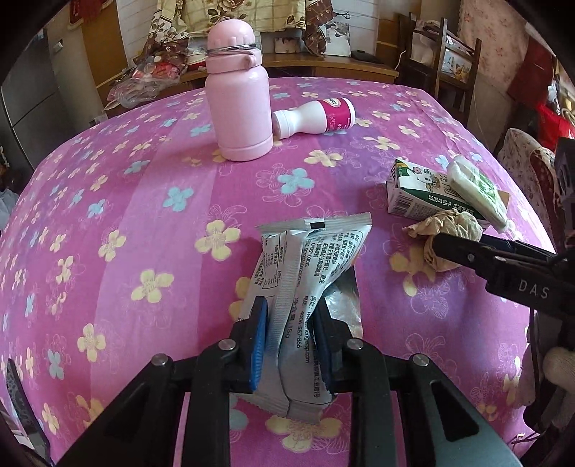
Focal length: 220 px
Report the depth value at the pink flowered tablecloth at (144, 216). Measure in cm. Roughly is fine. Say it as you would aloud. twenty centimetres
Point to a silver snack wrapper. (306, 273)
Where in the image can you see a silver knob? not in the image
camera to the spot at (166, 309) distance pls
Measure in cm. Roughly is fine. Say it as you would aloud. fifteen centimetres
